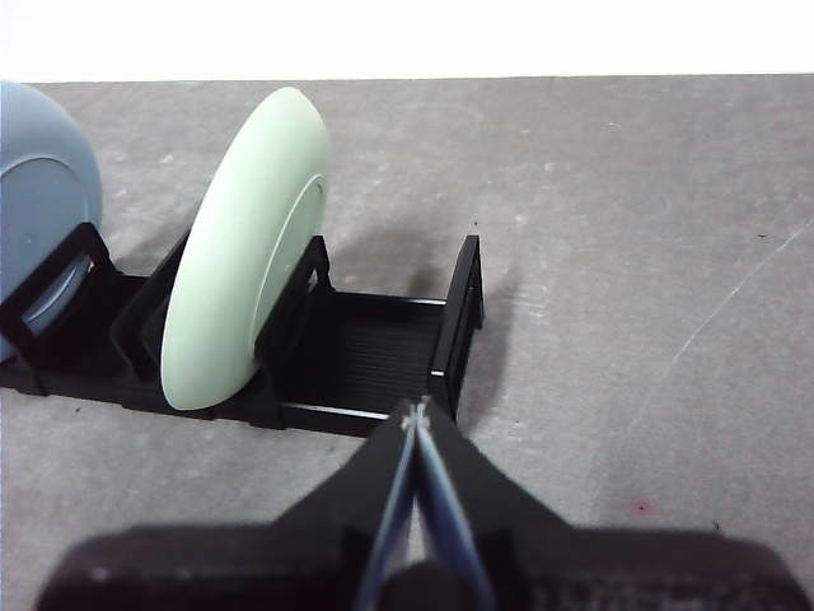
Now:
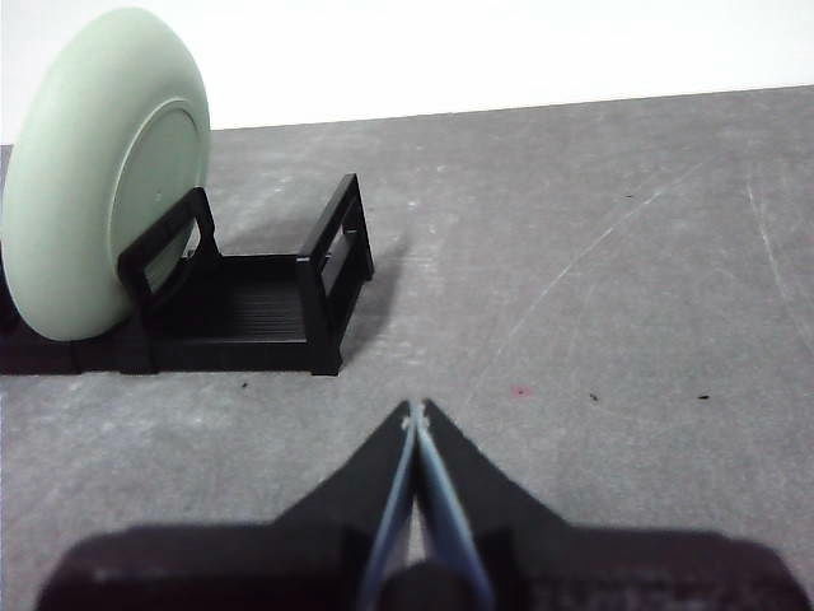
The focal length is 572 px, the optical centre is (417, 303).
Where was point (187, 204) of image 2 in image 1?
[309, 258]
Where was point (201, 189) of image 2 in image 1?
[320, 237]
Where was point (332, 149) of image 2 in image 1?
[429, 125]
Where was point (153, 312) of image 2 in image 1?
[281, 375]
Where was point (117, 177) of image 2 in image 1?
[261, 286]
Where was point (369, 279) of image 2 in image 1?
[479, 328]
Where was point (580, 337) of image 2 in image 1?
[704, 442]
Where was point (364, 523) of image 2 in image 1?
on the gripper
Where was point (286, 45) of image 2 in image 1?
out of view
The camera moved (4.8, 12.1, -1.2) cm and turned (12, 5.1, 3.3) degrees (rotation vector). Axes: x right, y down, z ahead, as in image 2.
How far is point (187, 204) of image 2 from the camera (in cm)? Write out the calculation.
Same point in image 1: (309, 258)
Lens distortion: small
Without the rotation = (309, 258) rotated by (-12, -5.1, -3.3) degrees = (255, 387)
Shift in y = 387 − 204 = 183 px
Pixels from centre = 387 − 303 = 84 px
Depth = (focal length × move down − pixels from centre × move ahead) / shift = (572 × 12.1 − 84 × (-1.2)) / 183 = (6921.2 − (-100.8)) / 183 = 7022 / 183 = 38.4 cm
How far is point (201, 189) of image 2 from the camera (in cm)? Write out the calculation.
Same point in image 1: (320, 237)
Lens distortion: small
Without the rotation = (320, 237) rotated by (-12, -5.1, -3.3) degrees = (266, 364)
Shift in y = 364 − 189 = 175 px
Pixels from centre = 364 − 303 = 61 px
Depth = (focal length × move down − pixels from centre × move ahead) / shift = (572 × 12.1 − 61 × (-1.2)) / 175 = (6921.2 − (-73.2)) / 175 = 6994.4 / 175 = 40.0 cm
